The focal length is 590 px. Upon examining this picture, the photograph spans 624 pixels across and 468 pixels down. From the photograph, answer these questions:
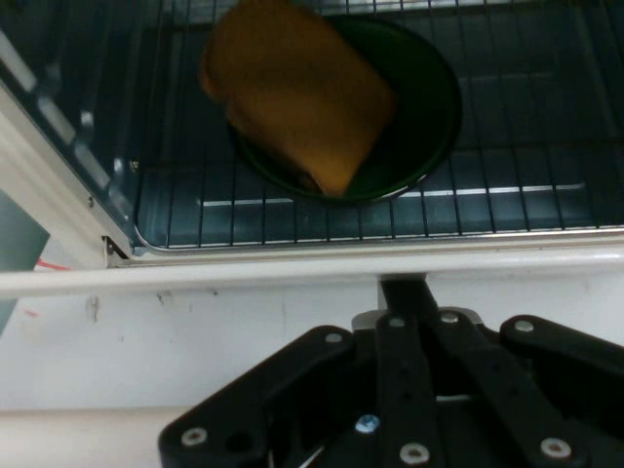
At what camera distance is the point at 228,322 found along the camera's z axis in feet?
1.491

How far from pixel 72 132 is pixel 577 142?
0.350 metres

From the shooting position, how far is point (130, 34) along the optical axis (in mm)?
433

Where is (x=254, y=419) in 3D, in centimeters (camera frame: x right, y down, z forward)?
(-1.1, 3.5, 11.1)

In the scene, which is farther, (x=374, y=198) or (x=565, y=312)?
(x=565, y=312)

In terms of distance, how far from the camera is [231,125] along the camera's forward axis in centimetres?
39.4

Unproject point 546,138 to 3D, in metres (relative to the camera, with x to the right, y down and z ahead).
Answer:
(0.176, -0.071, 0.447)

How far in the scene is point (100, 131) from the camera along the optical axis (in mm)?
376

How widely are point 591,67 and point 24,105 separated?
40.6cm

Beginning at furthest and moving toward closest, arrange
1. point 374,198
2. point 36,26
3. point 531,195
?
point 531,195 > point 374,198 > point 36,26

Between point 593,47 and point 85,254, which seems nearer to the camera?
point 85,254

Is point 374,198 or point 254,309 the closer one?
point 374,198

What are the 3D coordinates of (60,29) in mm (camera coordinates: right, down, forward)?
(-141, -114, 334)

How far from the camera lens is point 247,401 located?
4.62 inches

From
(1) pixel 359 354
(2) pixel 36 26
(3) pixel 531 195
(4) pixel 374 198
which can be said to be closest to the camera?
(1) pixel 359 354

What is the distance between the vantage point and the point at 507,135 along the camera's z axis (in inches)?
17.72

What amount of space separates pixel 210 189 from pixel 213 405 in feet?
1.107

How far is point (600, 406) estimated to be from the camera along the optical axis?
5.20 inches

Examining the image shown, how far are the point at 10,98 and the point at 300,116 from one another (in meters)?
0.185

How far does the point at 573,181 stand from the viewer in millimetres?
431

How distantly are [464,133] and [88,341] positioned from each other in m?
0.330

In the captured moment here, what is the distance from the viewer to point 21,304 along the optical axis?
1.560 feet

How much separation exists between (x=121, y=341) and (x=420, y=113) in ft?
0.919
